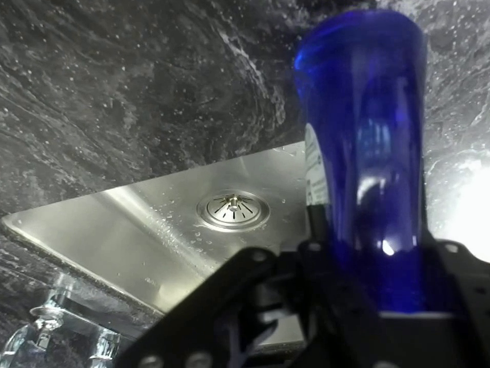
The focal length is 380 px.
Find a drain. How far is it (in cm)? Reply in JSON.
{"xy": [232, 210], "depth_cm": 59.5}
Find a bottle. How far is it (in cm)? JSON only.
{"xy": [360, 56], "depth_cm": 12.5}
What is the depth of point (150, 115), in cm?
25.2
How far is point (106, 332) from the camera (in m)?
0.539
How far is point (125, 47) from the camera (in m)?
0.212
